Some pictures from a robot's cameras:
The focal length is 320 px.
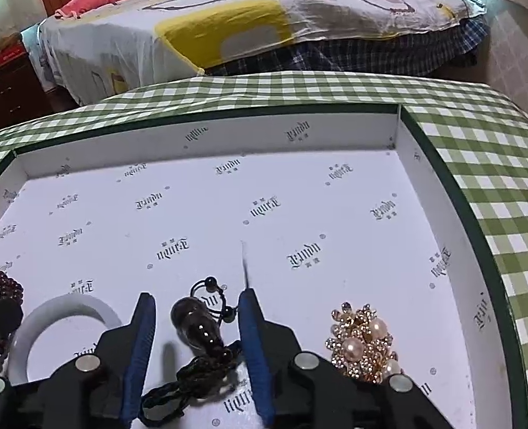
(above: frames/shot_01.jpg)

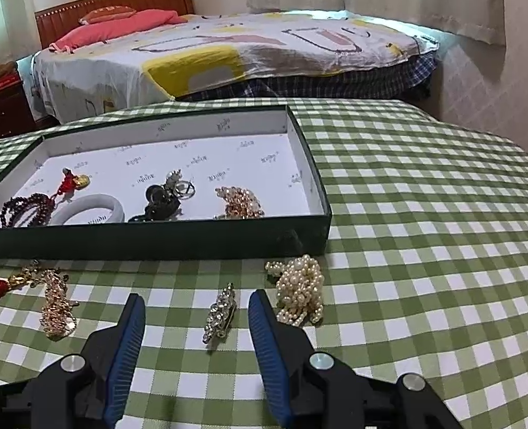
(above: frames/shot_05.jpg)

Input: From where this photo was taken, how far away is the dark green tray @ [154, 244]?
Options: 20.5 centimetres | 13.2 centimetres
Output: 20.5 centimetres
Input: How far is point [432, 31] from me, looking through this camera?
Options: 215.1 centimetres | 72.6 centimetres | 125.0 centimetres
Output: 125.0 centimetres
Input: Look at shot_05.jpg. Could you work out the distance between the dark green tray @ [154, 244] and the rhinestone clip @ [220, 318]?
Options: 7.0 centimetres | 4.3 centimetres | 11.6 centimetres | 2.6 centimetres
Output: 7.0 centimetres
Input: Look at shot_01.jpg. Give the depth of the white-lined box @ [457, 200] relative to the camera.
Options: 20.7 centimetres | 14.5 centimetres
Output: 14.5 centimetres
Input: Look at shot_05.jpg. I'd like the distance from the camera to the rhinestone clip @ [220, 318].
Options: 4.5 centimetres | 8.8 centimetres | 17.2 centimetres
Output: 17.2 centimetres
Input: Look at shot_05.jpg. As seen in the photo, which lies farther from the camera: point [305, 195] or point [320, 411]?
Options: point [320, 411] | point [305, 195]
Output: point [305, 195]
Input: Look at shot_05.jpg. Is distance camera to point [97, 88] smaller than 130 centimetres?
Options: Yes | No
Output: Yes
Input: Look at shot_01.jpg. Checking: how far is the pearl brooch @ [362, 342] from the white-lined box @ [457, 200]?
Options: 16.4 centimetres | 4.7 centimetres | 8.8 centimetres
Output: 8.8 centimetres
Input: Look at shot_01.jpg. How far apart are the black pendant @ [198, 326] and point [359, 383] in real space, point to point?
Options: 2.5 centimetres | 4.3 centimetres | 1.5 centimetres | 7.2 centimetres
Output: 7.2 centimetres
